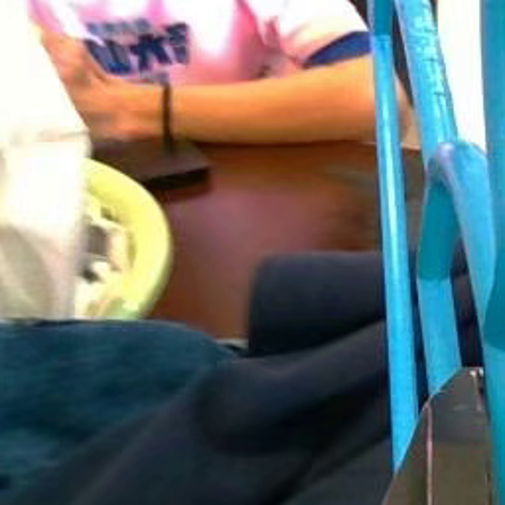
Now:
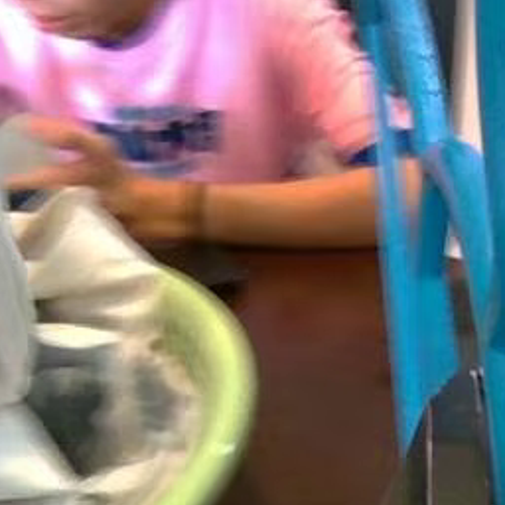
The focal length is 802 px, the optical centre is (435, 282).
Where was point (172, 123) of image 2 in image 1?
[143, 36]
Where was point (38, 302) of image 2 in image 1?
hidden
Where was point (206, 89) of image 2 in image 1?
[173, 3]
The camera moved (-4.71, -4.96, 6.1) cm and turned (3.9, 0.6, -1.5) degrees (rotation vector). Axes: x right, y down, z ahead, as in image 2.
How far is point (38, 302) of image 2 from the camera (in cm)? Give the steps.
Same point in image 1: hidden, so can't triangulate
Depth ~ 37.3 cm
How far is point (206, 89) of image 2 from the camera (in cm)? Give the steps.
Same point in image 1: (173, 3)
Lens distortion: small
Without the rotation = (173, 3) rotated by (-3.9, -0.6, 1.5) degrees = (176, 55)
Disparity in y = 55 - 89 = -34 px
Pixels from centre = 55 - 282 = -227 px
Depth = (focal length * move down - pixels from centre * move ahead) / disparity = (802 * (-4.96) - (-227) * 6.1) / (-34) = (-3977.92 - (-1384.7)) / (-34) = -2593.22 / (-34) = 76.3 cm
